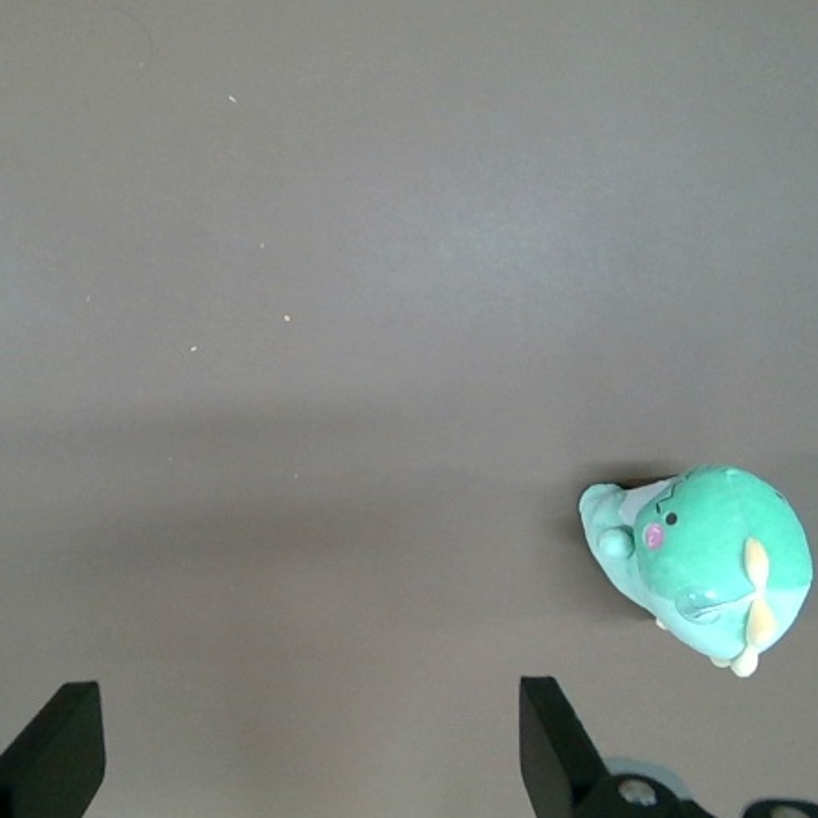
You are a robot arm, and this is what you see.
Measured along the approach axis, the fingertips are short of the green plush dinosaur near <703, 562> by 26cm.
The TCP must translate sideways to align with the green plush dinosaur near <703, 562>, by 22cm to the right.
